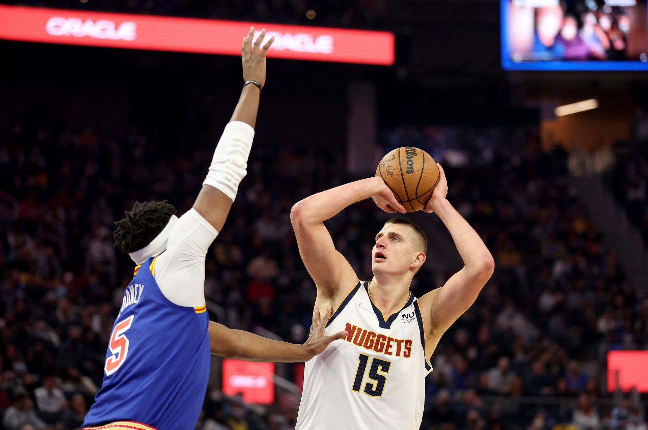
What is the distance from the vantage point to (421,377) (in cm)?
402

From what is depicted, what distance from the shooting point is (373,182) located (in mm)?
4184

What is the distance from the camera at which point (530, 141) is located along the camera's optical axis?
23047 millimetres

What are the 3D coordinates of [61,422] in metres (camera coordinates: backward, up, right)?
(-9.31, -2.72, -3.44)

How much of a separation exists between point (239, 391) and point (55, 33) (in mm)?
9539

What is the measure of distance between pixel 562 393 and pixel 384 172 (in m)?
10.1

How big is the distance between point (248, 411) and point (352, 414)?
24.7 feet

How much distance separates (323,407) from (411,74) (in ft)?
63.6

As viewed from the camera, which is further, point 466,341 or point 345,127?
point 345,127

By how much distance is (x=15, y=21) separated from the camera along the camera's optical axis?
15.8 meters

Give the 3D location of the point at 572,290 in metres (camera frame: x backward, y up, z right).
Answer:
(-16.66, -1.77, 5.82)

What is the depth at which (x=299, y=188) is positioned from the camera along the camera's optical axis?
61.2ft

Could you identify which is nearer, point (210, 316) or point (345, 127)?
point (210, 316)

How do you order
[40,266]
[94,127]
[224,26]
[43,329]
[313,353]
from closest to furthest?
1. [313,353]
2. [43,329]
3. [40,266]
4. [224,26]
5. [94,127]

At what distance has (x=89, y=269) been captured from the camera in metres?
14.2

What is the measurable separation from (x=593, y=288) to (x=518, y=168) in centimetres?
522

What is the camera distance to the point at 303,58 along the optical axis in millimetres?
17156

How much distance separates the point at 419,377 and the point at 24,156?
49.7ft

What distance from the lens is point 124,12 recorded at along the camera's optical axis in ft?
53.4

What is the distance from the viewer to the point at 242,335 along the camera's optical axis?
3531 mm

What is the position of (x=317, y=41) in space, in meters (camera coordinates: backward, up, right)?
(-17.28, 4.22, -0.15)

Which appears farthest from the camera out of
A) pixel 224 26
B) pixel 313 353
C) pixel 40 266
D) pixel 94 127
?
pixel 94 127

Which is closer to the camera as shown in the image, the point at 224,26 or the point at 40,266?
the point at 40,266
